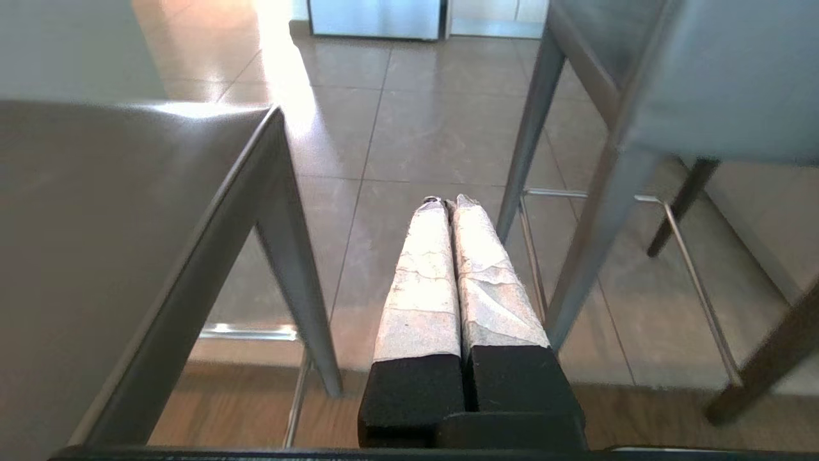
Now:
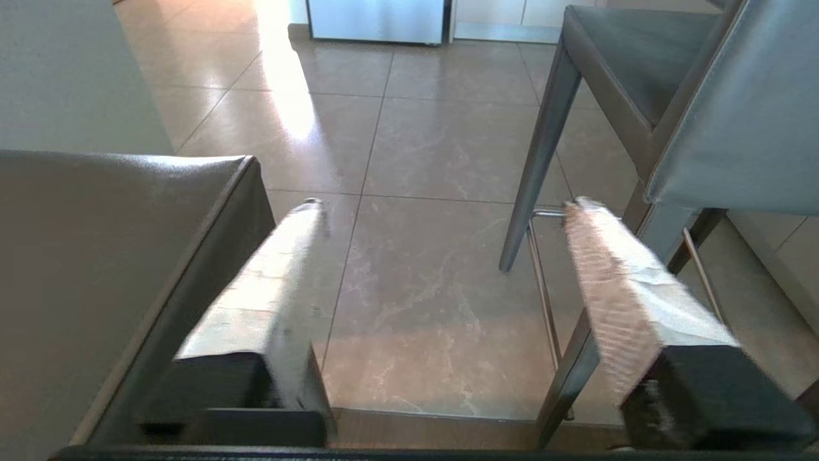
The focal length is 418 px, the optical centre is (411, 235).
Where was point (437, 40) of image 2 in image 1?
[434, 35]
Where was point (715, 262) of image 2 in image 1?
[697, 240]
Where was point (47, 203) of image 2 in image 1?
[113, 138]
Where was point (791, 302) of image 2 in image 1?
[766, 274]
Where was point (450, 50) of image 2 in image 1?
[447, 45]
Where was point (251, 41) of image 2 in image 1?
[252, 38]
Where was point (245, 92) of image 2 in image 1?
[248, 86]
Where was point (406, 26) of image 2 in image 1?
[404, 23]
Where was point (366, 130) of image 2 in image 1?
[366, 120]
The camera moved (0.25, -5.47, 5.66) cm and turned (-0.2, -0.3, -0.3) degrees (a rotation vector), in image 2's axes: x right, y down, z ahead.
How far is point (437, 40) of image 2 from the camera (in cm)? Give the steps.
In image 1: (434, 35)
Lens distortion: small
With the camera's turn undone = (434, 35) rotated by (0.2, 0.3, 0.3) degrees = (437, 33)
Disparity in y = 33 - 40 = -7 px, too small to triangulate
Estimated depth ≈ 190.0 cm
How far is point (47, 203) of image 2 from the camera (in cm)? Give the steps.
In image 1: (113, 138)
Lens distortion: small
With the camera's turn undone = (113, 138) rotated by (0.2, 0.3, 0.3) degrees = (117, 135)
Disparity in x = 117 - 47 = 70 px
Pixels from centre = 117 - 411 = -294 px
Depth = (focal length * move right - pixels from centre * move ahead) / disparity = (418 * 0.25 - (-294) * 5.66) / 70 = (104.5 - (-1664.04)) / 70 = 1768.54 / 70 = 25.3 cm
